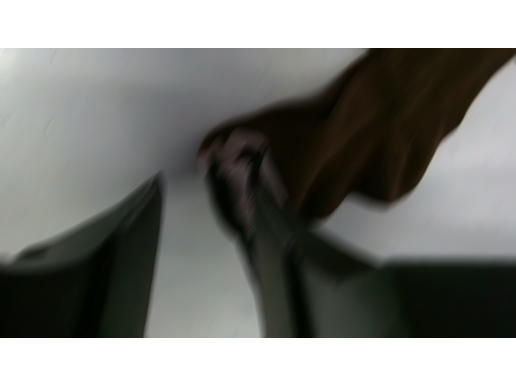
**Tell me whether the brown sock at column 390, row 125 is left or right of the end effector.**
right

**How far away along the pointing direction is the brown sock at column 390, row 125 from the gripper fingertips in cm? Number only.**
5.3

